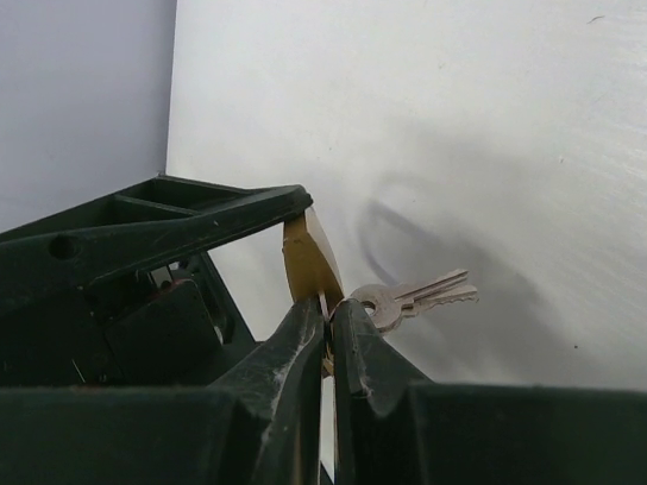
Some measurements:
How far are the point at x=541, y=235 and the point at x=379, y=79 from each other? Give it in mm. Format: JSON
Answer: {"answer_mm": 127}
distance camera the point at x=579, y=31
Give it in mm. Format: JSON
Answer: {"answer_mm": 154}
What distance is the point at x=347, y=182 from the camera at? Give it in mm. Format: JSON
Answer: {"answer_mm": 283}
Estimate the true distance between the point at x=337, y=169 and the point at x=579, y=31. Give it in mm. Format: JSON
Answer: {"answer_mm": 161}
How much more distant than the point at x=379, y=79 is the point at x=337, y=169? Give it in mm. Format: JSON
Answer: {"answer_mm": 43}
